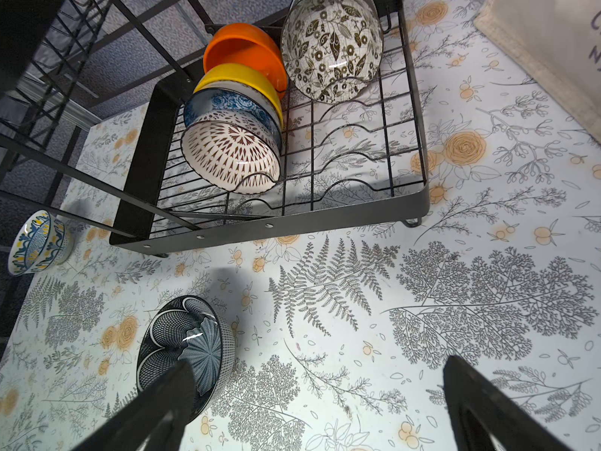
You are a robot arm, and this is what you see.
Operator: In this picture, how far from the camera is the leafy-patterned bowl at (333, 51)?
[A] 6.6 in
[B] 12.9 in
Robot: B
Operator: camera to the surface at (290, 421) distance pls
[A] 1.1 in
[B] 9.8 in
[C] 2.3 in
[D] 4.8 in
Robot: B
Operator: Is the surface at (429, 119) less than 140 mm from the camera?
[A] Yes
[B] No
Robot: B
